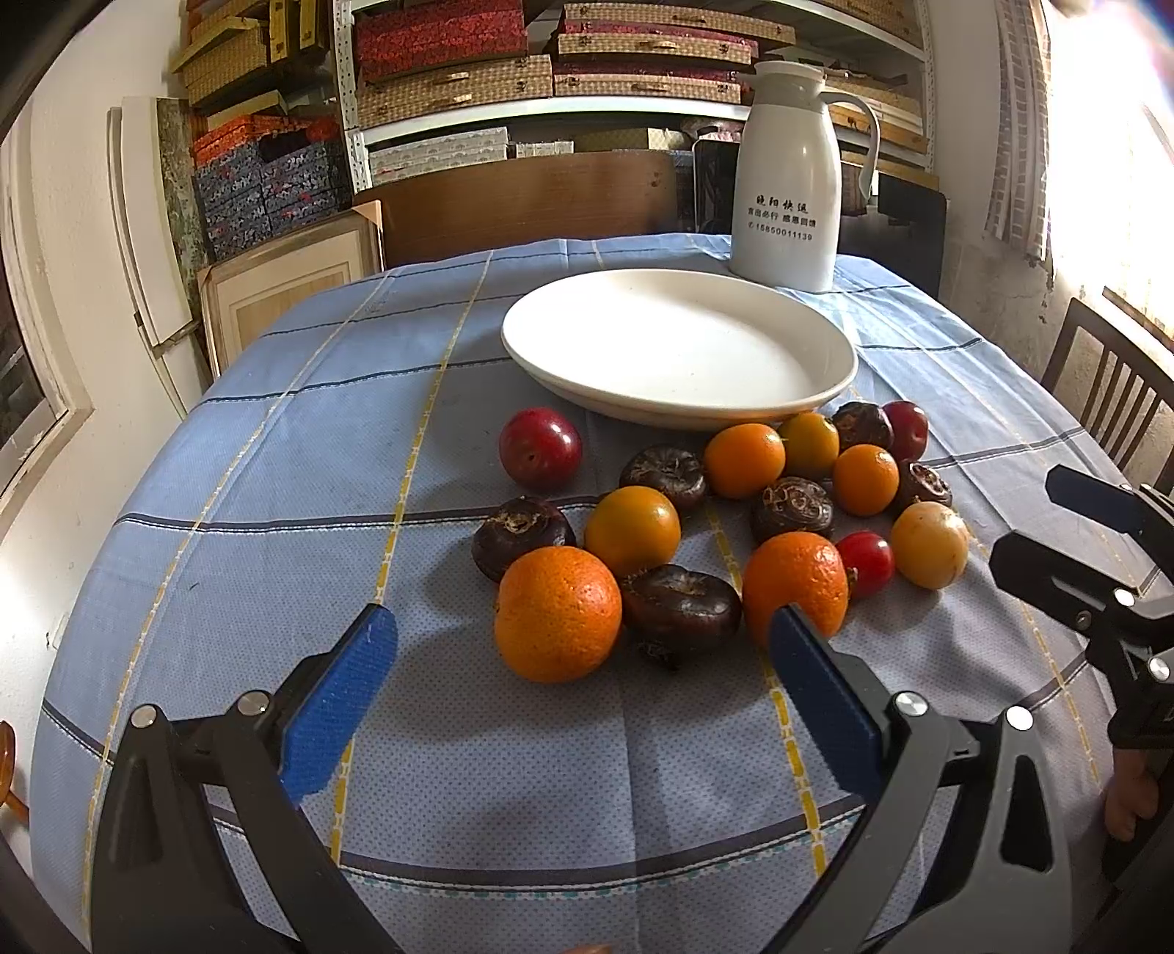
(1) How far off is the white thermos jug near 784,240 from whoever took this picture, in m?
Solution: 0.433 metres
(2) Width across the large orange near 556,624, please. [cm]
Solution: 3.9 centimetres
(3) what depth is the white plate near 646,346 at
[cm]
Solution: 33.5 centimetres
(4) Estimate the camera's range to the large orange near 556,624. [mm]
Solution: 130 millimetres
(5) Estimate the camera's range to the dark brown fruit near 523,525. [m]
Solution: 0.190 metres
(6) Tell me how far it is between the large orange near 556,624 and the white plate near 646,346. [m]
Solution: 0.259 metres
